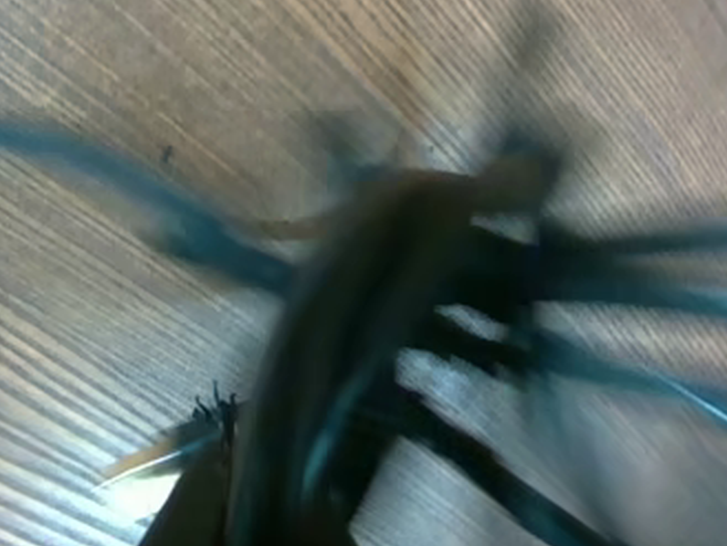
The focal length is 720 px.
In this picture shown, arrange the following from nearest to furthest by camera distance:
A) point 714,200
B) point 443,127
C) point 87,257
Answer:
point 87,257 → point 443,127 → point 714,200

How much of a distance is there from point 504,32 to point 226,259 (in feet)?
0.369

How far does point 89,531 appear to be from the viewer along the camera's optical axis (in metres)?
0.249

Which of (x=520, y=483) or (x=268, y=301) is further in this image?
(x=520, y=483)

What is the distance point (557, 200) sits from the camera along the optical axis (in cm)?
26.5

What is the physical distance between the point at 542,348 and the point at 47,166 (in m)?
0.198

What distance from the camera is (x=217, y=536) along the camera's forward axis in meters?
0.069

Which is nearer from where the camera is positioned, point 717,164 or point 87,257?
point 87,257

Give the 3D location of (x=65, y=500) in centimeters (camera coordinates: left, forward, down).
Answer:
(10.3, 24.0, 7.9)

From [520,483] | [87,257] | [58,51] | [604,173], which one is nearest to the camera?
[58,51]

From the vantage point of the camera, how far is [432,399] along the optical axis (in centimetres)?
28.4

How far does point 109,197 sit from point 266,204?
0.158 ft

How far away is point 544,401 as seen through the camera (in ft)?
1.012

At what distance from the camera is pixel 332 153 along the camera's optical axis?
222 millimetres

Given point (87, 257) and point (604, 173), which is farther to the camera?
point (604, 173)

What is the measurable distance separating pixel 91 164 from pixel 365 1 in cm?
9.2

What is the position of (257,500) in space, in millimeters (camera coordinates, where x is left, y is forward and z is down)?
(11, 77, 24)

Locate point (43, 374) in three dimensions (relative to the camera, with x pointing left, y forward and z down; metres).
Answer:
(0.101, 0.216, 0.032)

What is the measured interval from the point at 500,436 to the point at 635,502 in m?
0.097

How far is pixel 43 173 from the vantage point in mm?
189

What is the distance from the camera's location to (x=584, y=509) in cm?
34.9

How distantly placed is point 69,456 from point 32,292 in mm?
63

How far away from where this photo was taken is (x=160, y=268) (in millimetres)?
216
